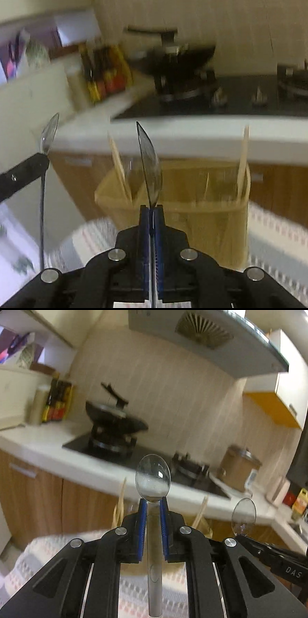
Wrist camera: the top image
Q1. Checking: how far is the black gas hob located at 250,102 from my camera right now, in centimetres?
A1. Roughly 46.9 cm from the viewpoint.

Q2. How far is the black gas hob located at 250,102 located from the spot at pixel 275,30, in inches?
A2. I get 18.8 in.

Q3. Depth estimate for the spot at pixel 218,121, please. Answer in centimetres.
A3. It's 43.5 cm away.

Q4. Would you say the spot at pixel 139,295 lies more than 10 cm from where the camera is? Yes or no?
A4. No.

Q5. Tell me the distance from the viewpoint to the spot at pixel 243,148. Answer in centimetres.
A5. I'd estimate 22.9 cm.

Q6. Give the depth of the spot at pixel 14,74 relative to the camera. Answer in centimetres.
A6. Somewhere near 84.2 cm.

